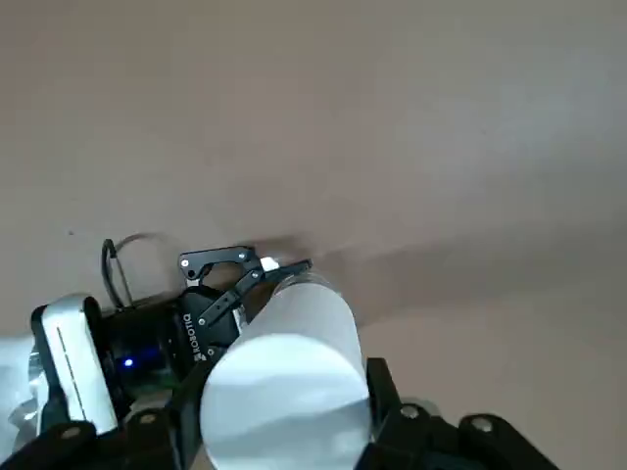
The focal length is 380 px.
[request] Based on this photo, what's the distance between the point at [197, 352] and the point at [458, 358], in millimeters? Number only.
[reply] 244
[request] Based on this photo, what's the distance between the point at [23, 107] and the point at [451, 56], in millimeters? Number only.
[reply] 426
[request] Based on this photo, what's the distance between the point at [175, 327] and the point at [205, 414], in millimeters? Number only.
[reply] 221
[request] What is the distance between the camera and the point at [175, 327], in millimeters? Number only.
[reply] 324
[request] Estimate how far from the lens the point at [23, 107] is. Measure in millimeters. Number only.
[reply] 385
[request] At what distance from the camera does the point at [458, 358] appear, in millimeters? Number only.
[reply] 361
